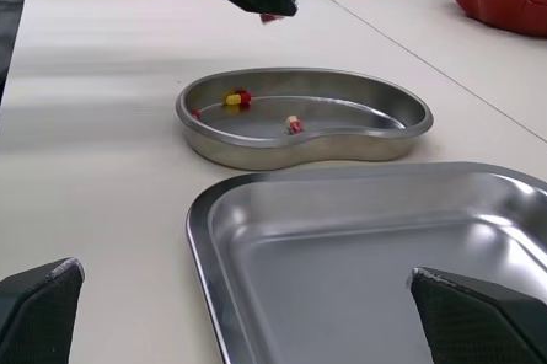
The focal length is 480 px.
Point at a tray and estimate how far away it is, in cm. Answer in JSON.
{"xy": [357, 117], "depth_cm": 37.6}
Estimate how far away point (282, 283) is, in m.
0.228
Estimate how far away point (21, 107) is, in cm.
35.3
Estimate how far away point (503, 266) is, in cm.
25.3
